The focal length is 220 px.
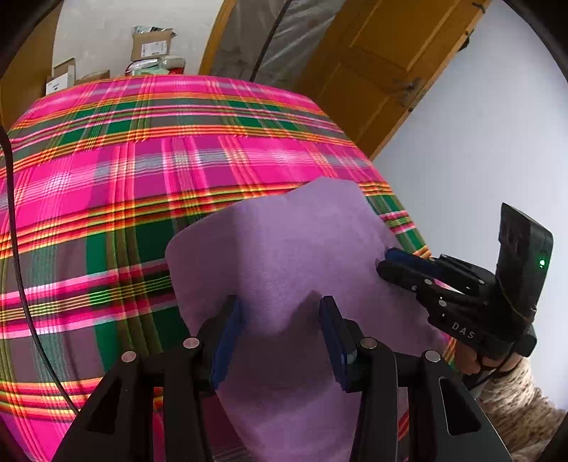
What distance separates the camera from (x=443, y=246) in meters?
0.91

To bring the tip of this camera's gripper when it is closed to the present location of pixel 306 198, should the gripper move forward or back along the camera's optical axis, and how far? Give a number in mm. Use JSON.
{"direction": "forward", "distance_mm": 67}

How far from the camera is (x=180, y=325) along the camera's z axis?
13.4 centimetres

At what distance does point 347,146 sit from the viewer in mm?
411

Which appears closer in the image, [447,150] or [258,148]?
[258,148]

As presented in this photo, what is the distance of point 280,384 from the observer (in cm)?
10.6

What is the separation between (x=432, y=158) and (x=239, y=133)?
1007mm

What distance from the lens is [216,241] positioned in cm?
12.9

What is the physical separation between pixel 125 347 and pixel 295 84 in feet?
6.45

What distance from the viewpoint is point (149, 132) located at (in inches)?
8.64

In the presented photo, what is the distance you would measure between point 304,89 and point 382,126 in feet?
2.84

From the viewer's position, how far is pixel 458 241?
851 millimetres

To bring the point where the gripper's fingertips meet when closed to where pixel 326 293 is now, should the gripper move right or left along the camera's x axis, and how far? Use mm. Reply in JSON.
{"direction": "right", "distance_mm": 30}

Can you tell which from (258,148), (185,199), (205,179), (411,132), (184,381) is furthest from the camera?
(411,132)

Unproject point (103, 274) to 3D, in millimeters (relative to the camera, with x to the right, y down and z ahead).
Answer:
(-136, 22, 124)

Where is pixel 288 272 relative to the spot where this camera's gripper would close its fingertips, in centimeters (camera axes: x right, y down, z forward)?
(0.4, -1.7, 0.7)

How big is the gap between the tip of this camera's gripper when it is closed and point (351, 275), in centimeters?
6.7

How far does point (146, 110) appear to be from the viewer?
243mm

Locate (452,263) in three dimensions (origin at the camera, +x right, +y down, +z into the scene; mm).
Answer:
(180, 20, 181)

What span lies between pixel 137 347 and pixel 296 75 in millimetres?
1944

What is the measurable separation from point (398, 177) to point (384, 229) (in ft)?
3.40

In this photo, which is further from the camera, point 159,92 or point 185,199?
point 159,92

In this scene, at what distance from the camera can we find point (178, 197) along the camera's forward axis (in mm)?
189

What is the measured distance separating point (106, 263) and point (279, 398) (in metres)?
0.16

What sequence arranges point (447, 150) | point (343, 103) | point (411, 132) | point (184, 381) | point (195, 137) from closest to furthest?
point (184, 381)
point (195, 137)
point (447, 150)
point (411, 132)
point (343, 103)

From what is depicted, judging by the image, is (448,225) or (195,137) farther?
(448,225)

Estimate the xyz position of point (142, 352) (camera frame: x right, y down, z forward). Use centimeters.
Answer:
(-9.3, 7.2, 11.2)
